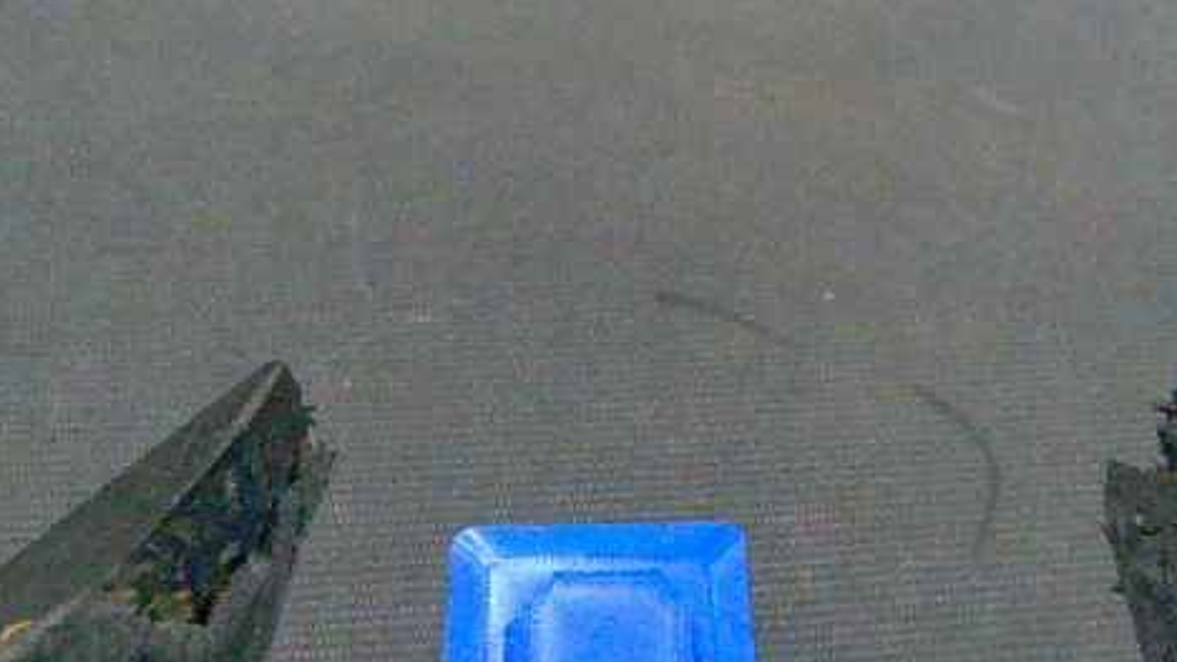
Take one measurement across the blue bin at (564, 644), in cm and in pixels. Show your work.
Actual span ≈ 4.0 cm
Endpoints: (446, 644), (753, 644)
Span in pixels = 753 − 446 = 307 px
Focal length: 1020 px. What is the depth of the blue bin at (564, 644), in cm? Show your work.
Depth = focal length × actual span / span in pixels = 1020 × 4.0 / 307 = 13.3 cm
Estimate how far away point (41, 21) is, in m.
0.32
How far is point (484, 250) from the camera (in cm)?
27.6
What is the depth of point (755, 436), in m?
0.25
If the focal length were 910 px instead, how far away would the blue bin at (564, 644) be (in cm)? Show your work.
Depth = focal length × actual span / span in pixels = 910 × 4.0 / 307 = 11.9 cm
